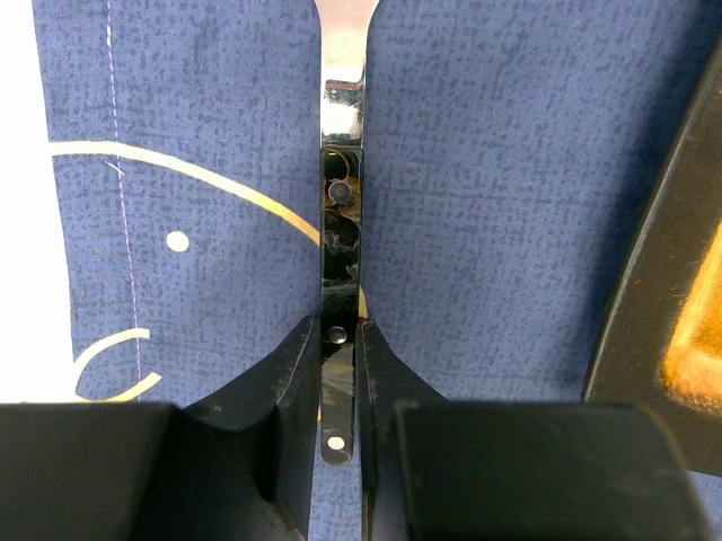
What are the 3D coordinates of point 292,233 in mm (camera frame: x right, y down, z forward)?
(-20, -14, 136)

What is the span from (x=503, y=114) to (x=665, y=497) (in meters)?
0.111

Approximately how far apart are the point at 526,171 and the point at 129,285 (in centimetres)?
13.0

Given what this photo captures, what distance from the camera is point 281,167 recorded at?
129mm

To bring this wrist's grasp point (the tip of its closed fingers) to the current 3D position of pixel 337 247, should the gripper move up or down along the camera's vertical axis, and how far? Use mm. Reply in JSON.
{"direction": "up", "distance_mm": 26}

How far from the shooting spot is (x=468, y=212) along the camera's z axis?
13.1 cm

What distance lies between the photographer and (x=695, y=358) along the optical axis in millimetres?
138

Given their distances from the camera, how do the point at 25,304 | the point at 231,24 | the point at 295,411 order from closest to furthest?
the point at 295,411 < the point at 231,24 < the point at 25,304

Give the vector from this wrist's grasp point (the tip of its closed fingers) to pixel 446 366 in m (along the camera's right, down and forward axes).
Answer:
(0.036, 0.013, 0.001)

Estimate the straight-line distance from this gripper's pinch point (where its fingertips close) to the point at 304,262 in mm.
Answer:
27

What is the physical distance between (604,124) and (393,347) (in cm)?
9.1

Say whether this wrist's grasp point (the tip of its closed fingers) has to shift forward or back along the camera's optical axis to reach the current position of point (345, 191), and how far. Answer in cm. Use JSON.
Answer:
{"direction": "back", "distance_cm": 2.5}

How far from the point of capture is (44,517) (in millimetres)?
29

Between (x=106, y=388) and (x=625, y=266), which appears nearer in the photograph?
(x=625, y=266)

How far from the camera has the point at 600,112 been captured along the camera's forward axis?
0.120 m

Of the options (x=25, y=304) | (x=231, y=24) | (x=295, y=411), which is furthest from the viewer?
(x=25, y=304)

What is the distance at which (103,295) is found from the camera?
0.482 ft

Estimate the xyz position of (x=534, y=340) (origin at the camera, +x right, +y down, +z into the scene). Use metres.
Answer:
(0.059, 0.021, 0.146)

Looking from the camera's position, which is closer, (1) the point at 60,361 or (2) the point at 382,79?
(2) the point at 382,79

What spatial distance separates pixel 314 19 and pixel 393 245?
0.215 feet

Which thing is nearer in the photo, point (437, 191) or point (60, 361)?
point (437, 191)

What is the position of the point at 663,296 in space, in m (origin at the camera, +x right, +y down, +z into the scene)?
(0.084, 0.005, 0.119)

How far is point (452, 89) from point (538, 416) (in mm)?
106

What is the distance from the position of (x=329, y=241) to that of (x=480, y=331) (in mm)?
58

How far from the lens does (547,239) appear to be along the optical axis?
0.436 ft

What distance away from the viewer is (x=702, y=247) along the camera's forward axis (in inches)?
4.51

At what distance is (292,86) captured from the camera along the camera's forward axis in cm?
12.1
